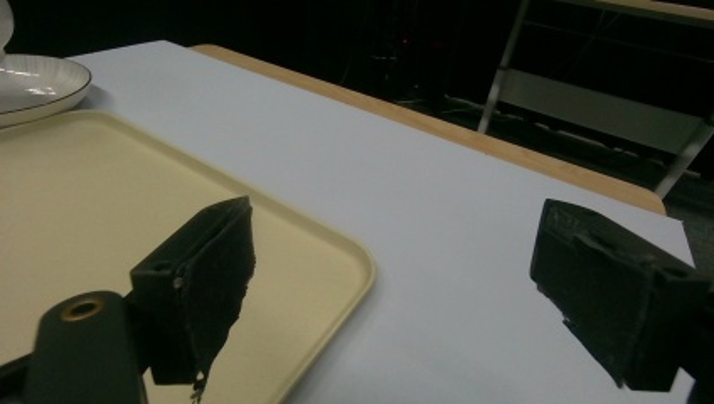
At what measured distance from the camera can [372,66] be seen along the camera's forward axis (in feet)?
5.664

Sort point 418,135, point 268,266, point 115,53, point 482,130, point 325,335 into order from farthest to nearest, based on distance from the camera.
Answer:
point 482,130 → point 115,53 → point 418,135 → point 268,266 → point 325,335

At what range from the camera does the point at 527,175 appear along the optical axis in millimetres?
409

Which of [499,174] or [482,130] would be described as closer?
[499,174]

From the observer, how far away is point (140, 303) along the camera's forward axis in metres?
0.062

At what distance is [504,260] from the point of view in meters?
0.297

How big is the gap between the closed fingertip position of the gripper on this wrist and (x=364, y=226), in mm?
199

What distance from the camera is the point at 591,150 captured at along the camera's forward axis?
72.47 inches

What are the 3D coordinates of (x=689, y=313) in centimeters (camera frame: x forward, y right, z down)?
(6.1, 5.6, 1.9)

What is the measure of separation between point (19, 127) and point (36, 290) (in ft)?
0.720

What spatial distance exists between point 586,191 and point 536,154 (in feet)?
0.347

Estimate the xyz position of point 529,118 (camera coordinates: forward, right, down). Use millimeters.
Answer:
(1963, 932, -447)

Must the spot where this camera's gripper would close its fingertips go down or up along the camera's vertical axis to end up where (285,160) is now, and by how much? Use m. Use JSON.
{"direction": "up", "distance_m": 0.049}

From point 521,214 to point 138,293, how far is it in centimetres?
34.5

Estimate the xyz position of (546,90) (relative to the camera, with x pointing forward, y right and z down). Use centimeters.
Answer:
(152.9, 79.8, -46.9)

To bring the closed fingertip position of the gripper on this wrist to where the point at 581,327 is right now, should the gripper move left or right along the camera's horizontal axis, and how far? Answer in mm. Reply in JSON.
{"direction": "right", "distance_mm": 39}

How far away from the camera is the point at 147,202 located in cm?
30.1

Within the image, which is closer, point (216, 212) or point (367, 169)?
point (216, 212)

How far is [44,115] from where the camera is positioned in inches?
14.53

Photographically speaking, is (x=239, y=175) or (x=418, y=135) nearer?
(x=239, y=175)

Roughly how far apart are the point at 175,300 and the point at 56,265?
250 millimetres

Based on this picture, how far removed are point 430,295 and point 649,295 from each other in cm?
20.5

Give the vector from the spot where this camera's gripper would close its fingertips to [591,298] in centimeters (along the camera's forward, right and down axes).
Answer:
(-3.8, 3.9, 1.3)

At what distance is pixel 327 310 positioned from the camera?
238mm

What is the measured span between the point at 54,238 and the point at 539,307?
0.352 meters

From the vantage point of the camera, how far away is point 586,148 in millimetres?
1846

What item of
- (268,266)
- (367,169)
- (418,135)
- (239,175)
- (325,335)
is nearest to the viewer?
(325,335)
